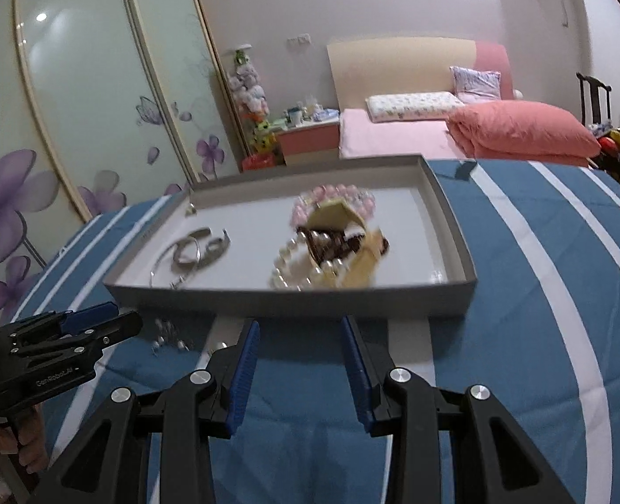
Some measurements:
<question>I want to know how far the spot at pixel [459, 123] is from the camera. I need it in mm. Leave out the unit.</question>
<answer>1086</answer>
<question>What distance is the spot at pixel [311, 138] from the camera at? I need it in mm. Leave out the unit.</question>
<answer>1803</answer>
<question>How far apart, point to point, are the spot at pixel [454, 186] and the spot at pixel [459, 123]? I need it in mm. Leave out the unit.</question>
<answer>1128</answer>
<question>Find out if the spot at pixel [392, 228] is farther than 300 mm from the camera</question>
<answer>No.</answer>
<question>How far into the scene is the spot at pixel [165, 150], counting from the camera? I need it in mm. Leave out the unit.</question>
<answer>1313</answer>
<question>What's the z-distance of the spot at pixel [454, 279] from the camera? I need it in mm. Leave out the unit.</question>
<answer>177</answer>
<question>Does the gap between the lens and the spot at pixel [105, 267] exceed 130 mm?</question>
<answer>Yes.</answer>
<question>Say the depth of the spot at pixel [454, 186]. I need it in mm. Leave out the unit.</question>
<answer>283</answer>
